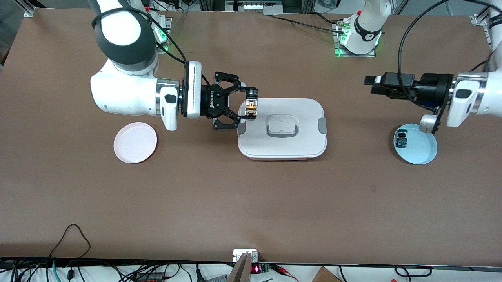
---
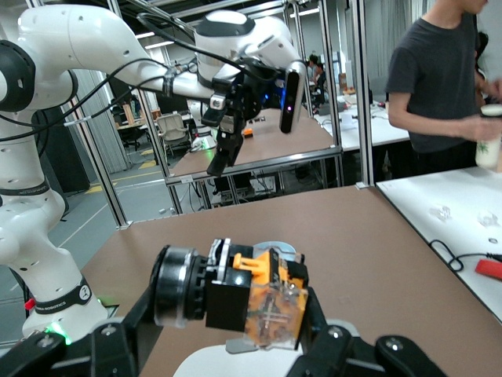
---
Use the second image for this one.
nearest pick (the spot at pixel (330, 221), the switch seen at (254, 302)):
the switch seen at (254, 302)
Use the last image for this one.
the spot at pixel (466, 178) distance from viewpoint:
1.219 meters
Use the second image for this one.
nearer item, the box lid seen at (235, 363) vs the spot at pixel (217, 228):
the box lid seen at (235, 363)
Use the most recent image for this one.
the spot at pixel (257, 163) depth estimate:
2.031 meters
